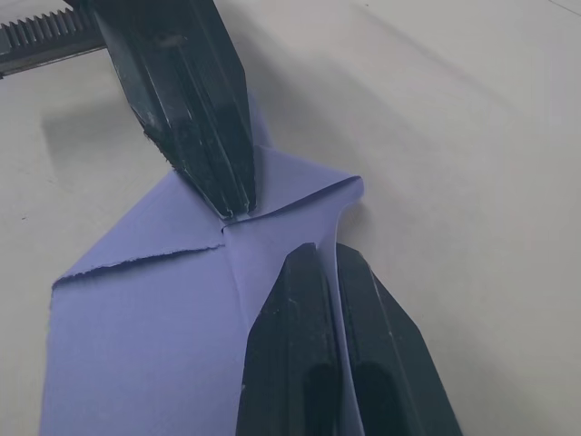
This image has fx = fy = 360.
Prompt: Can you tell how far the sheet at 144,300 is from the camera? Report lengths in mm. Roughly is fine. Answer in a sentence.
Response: From where the picture was taken, the sheet at 144,300 is about 93 millimeters away.

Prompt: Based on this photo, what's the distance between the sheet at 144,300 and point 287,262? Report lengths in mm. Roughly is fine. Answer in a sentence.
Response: The sheet at 144,300 and point 287,262 are 40 millimeters apart.

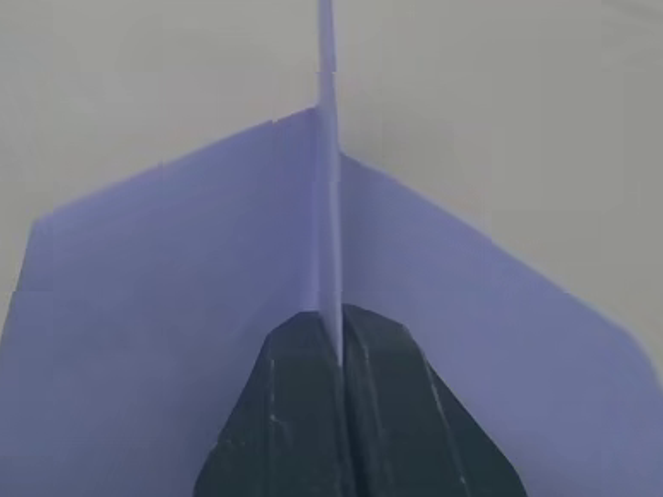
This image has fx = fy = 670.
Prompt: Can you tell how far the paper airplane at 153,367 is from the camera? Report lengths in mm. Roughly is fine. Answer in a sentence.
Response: From where the picture was taken, the paper airplane at 153,367 is about 93 millimeters away.

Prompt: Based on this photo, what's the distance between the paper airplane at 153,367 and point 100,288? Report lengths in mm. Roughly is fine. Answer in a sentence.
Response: The paper airplane at 153,367 and point 100,288 are 17 millimeters apart.

